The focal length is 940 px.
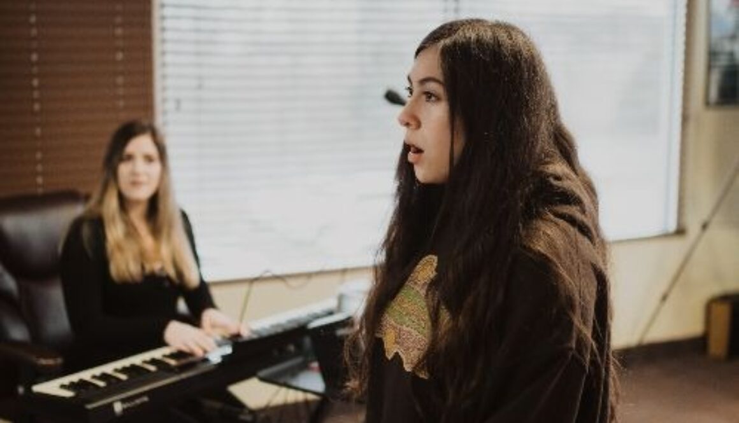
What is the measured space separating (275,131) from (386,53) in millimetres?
571

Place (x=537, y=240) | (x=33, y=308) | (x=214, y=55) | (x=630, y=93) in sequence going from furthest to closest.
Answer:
(x=630, y=93), (x=214, y=55), (x=33, y=308), (x=537, y=240)

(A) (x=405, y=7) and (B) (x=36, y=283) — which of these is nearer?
(B) (x=36, y=283)

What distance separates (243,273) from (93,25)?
41.7 inches

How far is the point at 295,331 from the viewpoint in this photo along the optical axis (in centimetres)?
259

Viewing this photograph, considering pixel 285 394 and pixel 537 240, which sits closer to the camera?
pixel 537 240

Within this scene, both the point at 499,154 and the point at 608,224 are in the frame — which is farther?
the point at 608,224

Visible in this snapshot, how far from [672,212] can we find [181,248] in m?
2.66

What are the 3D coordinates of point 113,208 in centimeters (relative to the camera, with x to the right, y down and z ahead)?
(-75, -1, 275)

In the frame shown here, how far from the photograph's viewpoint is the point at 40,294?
2.86 meters

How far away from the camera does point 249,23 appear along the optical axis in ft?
11.5

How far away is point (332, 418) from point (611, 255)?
2.28 meters

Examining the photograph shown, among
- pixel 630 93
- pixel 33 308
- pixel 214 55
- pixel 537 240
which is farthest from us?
pixel 630 93

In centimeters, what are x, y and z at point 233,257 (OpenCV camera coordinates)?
(-52, 17, 359)

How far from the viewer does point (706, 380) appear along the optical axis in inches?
169

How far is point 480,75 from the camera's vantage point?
1249mm

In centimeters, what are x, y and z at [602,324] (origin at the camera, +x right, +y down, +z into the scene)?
(32, 15, 129)

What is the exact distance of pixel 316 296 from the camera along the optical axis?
12.1 ft

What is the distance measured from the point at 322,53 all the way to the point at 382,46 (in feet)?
0.91

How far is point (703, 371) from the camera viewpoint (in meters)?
4.39

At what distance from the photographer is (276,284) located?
3.62 metres

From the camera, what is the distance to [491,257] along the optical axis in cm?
121

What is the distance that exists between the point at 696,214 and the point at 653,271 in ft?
1.19
